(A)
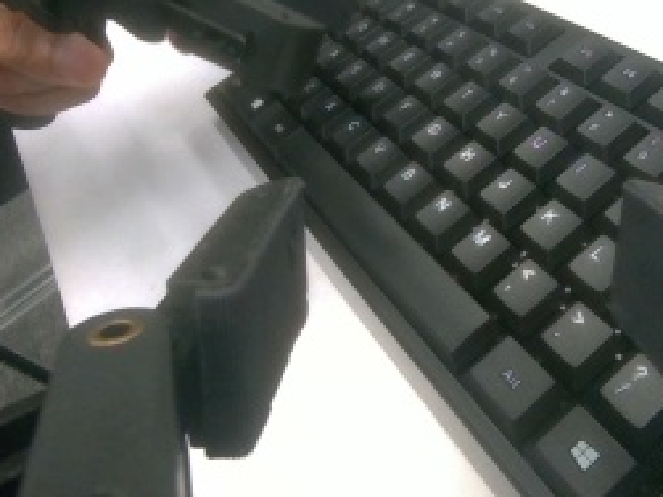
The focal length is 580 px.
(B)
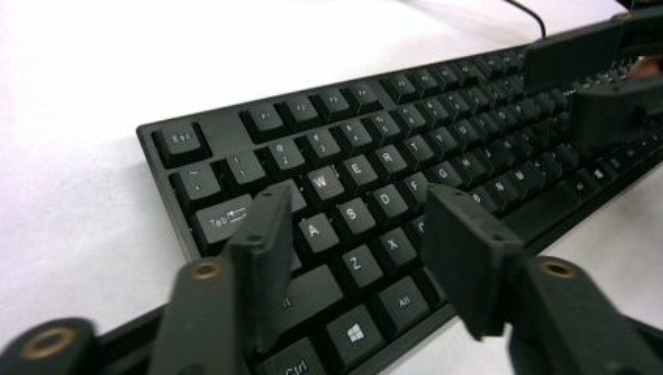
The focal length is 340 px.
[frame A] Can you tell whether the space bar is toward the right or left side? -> right
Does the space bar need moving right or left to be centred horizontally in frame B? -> left
